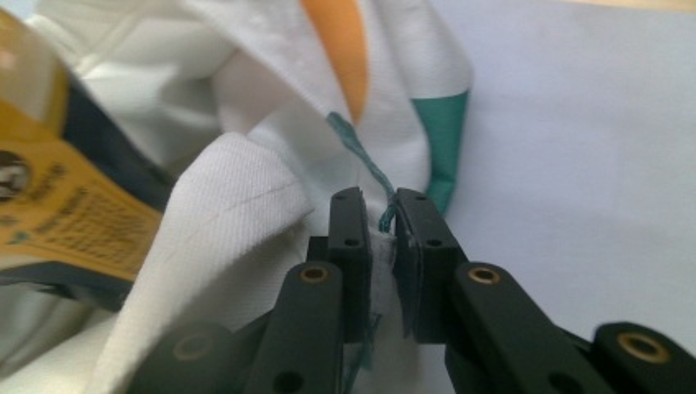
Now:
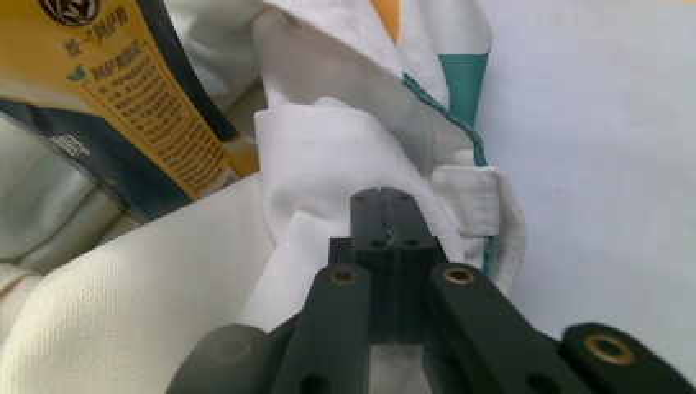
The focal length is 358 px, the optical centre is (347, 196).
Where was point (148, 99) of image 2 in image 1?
[105, 230]
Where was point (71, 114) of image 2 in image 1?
[21, 268]
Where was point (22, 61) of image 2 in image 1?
out of view
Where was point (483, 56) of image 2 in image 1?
[462, 96]
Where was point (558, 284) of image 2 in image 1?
hidden
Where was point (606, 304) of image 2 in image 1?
hidden
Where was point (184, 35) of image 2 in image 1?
[148, 106]
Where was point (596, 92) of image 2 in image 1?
[584, 122]
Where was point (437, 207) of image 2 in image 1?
hidden
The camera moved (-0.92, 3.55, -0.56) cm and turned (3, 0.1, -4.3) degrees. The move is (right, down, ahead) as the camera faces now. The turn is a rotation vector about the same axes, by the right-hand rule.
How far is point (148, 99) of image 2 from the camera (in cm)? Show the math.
In image 1: (105, 230)
Lens distortion: small
Corrected for the turn = (105, 230) rotated by (-3, -0.1, 4.3) degrees = (100, 231)
Parallax in y = 231 − 99 = 132 px
Pixels from centre = 231 − 196 = 35 px
Depth = (focal length × move down − pixels from centre × move ahead) / parallax = (358 × 3.55 − 35 × (-0.56)) / 132 = (1270.9 − (-19.6)) / 132 = 1290.5 / 132 = 9.8 cm
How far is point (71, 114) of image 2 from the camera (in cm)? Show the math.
In image 1: (21, 268)
Lens distortion: small
Corrected for the turn = (21, 268) rotated by (-3, -0.1, 4.3) degrees = (11, 263)
Parallax in y = 263 − 114 = 149 px
Pixels from centre = 263 − 196 = 67 px
Depth = (focal length × move down − pixels from centre × move ahead) / parallax = (358 × 3.55 − 67 × (-0.56)) / 149 = (1270.9 − (-37.52)) / 149 = 1308.42 / 149 = 8.8 cm
